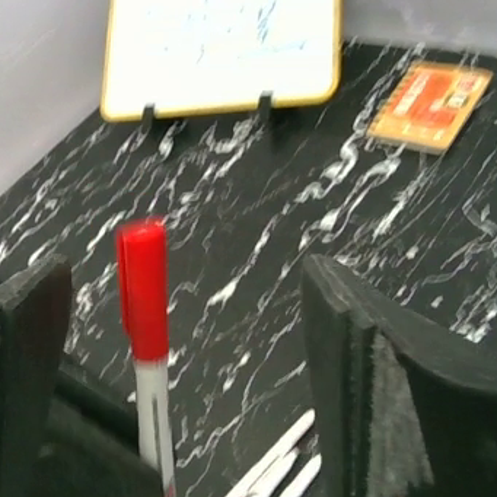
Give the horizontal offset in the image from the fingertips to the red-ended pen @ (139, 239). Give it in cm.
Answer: Left 1.3 centimeters.
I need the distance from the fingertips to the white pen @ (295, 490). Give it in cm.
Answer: 26.3 centimeters.
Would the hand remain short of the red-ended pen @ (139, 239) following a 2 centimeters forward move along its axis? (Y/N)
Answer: N.
